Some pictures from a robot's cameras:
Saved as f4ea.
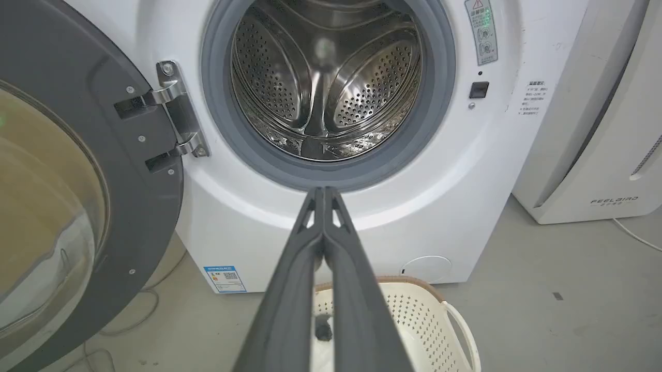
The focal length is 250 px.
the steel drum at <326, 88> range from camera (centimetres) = 72.7
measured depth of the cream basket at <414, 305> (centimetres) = 49.6
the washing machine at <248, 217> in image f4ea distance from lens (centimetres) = 45.2
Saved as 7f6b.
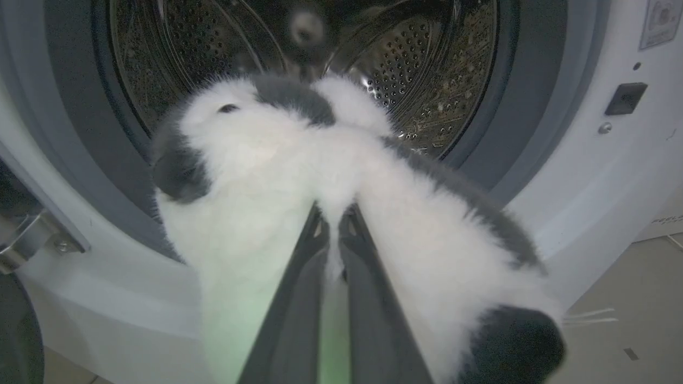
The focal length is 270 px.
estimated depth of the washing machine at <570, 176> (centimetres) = 21.0
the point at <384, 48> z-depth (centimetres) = 50.5
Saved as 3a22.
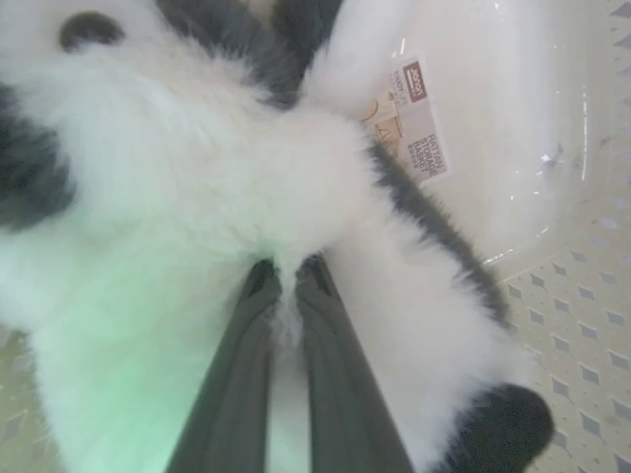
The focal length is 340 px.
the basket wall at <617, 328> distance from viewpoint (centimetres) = 14.3
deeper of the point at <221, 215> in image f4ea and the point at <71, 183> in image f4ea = point at <221, 215> in image f4ea
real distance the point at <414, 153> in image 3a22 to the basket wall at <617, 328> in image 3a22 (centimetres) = 11.3
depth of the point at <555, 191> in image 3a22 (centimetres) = 17.3
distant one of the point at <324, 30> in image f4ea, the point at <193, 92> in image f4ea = point at <324, 30> in image f4ea
